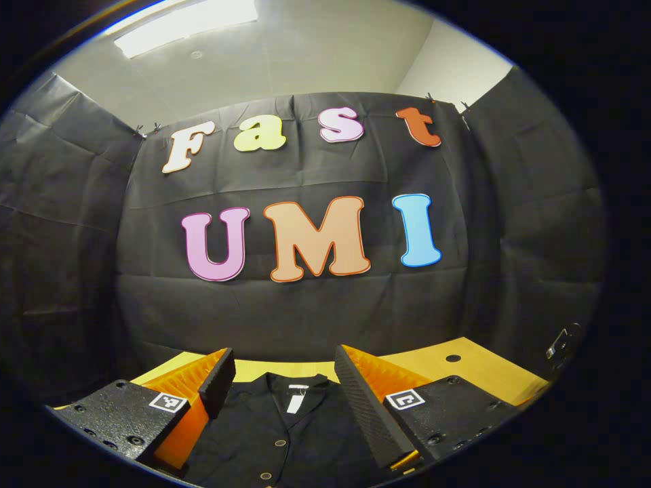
depth from camera for point (257, 167)
[inches] -> Approximately 29.3 inches.
How much farther into the scene does point (121, 347) lie than point (230, 399)? [inches] -> Approximately 7.1 inches.
Where along the depth axis is point (342, 190), counting from the camera? [inches] -> Approximately 28.5 inches.
How far does point (237, 198) lie from the point of view of this shot? [inches] -> Approximately 28.6 inches.
Give me the direct distance from point (230, 399) to point (121, 347). [inches] -> Approximately 29.7 inches.
Depth reading at point (159, 313)? [inches] -> Approximately 25.2 inches.
From where this photo was taken, how far away is point (346, 230)? [inches] -> Approximately 27.5 inches.
Please determine how far apart point (346, 230) and point (342, 190) are. [inches] -> Approximately 6.5 inches.
